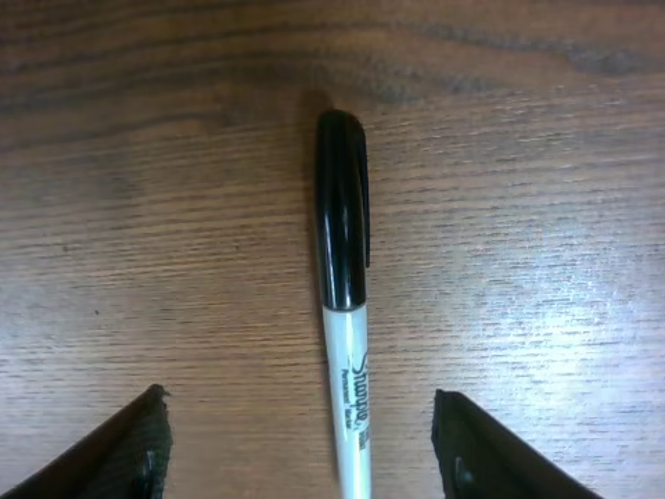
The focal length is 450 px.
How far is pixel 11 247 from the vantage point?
135 millimetres

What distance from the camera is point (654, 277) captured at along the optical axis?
0.128 m

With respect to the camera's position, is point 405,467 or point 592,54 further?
point 405,467

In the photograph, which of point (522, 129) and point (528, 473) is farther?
point (522, 129)

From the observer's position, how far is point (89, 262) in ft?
0.444

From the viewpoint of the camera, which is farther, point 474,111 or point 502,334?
point 502,334

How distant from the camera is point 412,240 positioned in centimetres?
12.7

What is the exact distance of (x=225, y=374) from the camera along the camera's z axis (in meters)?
0.149

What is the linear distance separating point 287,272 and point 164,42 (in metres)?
0.070

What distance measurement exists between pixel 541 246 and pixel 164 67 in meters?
0.111

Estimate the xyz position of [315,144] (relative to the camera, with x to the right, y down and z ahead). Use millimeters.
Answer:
(-5, -28, 119)

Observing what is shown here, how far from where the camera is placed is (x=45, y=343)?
0.148m

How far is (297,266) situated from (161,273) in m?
0.042

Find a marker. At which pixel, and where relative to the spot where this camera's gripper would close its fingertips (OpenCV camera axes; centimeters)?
(340, 279), offset (0.8, -2.7, 2.0)

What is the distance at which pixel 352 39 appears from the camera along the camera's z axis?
0.356ft

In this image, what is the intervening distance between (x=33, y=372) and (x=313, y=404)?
3.95 inches

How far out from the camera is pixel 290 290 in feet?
0.444

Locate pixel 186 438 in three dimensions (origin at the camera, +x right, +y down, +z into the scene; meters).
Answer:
(-0.054, 0.069, 0.161)
